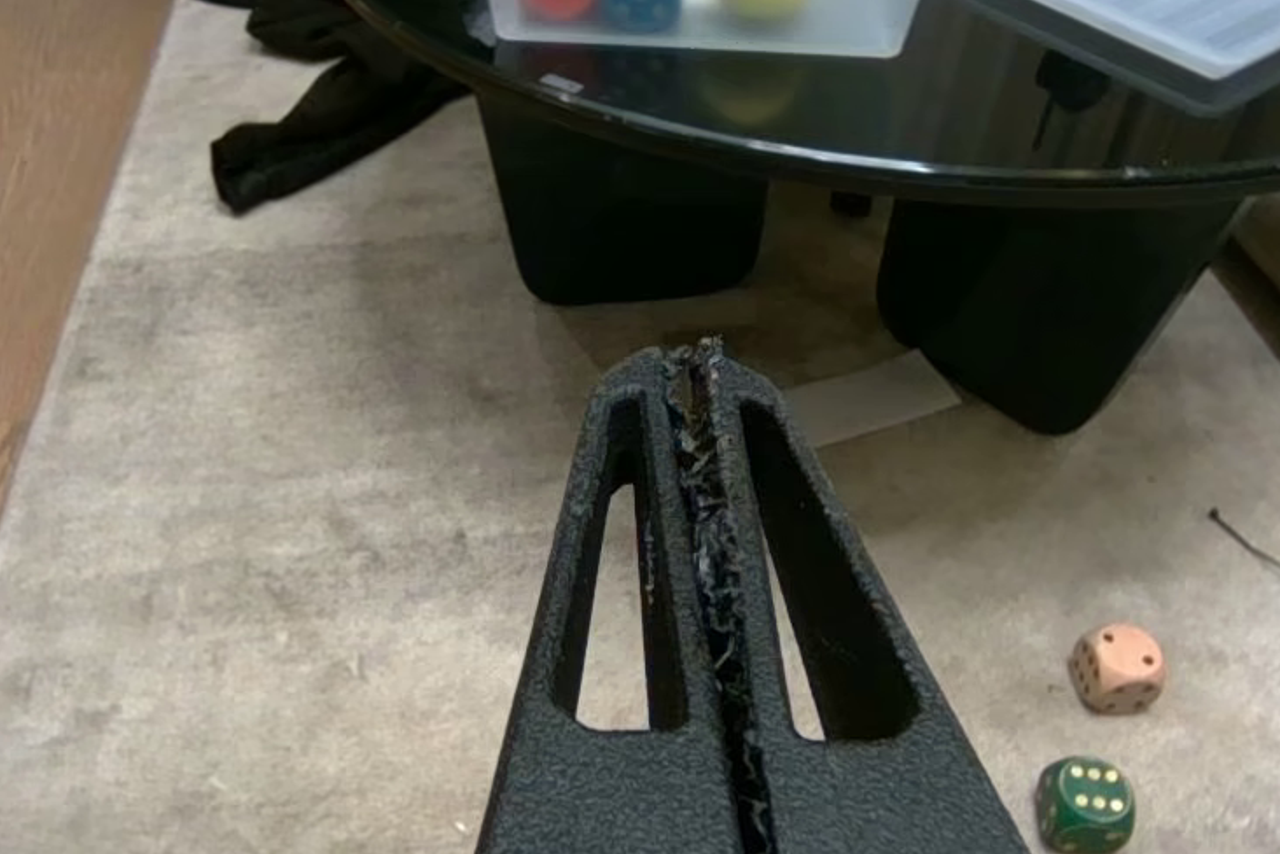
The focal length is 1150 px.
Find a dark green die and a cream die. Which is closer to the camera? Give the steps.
Dark green die: pixel (1086, 804), depth ≈ 71.6 cm
Cream die: pixel (1114, 665), depth ≈ 79.7 cm
Depths: 71.6 < 79.7
Closer to the camera: dark green die
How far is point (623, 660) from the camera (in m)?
0.846
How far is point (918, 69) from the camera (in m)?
0.650
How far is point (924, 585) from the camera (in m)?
0.901
